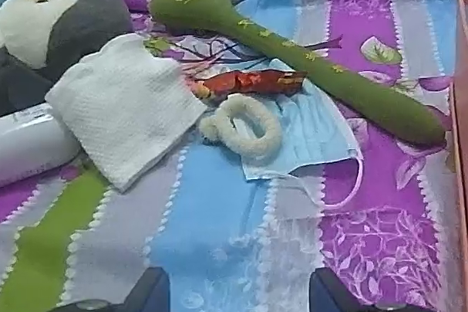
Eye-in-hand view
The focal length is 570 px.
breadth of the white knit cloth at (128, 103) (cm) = 10.9
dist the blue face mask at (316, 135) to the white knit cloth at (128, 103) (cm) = 16.0
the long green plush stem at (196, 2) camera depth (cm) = 68.0
